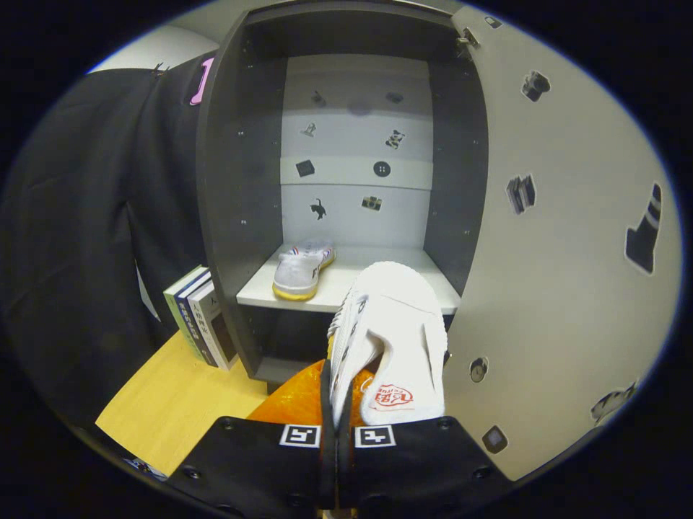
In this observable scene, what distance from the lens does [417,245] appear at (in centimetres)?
55.5

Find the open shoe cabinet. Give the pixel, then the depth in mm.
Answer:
(233, 216), 310 mm

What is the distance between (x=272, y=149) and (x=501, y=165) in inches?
16.49

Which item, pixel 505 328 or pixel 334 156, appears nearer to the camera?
pixel 505 328

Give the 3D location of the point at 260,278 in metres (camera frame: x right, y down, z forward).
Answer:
(-0.141, 0.035, 0.371)

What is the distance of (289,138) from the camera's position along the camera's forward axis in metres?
0.464

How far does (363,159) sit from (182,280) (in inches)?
19.78

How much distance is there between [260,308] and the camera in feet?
1.390

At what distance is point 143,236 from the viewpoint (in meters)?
0.598

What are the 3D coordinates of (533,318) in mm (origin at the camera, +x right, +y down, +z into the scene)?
(165, 57, 154)

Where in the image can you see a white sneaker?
(390,339)

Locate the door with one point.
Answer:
(558, 252)

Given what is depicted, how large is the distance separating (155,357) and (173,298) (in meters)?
0.318

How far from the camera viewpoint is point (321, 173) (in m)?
0.499

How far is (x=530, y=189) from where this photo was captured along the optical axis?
15.7 cm

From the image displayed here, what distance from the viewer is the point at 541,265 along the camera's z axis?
0.155 metres

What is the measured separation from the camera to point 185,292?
0.383m

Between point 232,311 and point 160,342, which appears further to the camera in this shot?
point 160,342

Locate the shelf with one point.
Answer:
(345,281)

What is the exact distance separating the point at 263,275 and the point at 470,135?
16.53 inches

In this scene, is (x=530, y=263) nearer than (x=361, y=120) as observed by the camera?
Yes
